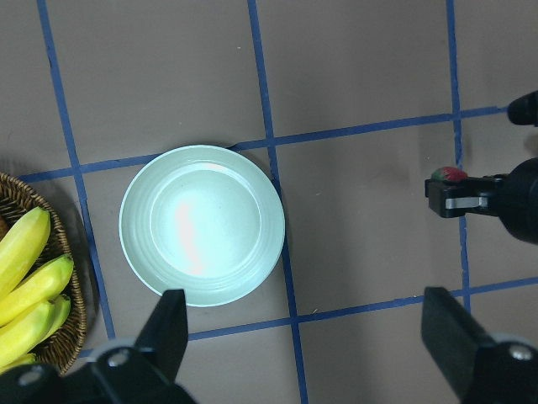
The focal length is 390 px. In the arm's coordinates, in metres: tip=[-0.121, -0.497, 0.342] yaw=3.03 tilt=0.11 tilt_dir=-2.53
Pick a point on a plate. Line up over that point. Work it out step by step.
Plate: pixel (203, 212)
Where the gripper would land: (268, 198)
Error right in the image ≈ -0.080 m
Error up in the image ≈ -0.018 m
Image right, in the arm's axes = (cos(yaw), sin(yaw)) = (cos(3.03), sin(3.03)) = (-0.994, 0.111)
Image up, in the arm's axes = (-sin(yaw), cos(yaw)) = (-0.111, -0.994)
Move = error right * image right + error up * image up = -0.080 * (-0.994, 0.111) + (-0.018) * (-0.111, -0.994) = (0.082, 0.009) m
Target = tip + move = (-0.121, -0.497) + (0.082, 0.009) = (-0.039, -0.488) m
Distance to move = sqrt(0.082^2 + 0.009^2) = 0.082 m
Lined up before the move (within 0.02 m)? 0.082 >= 0.02, so no
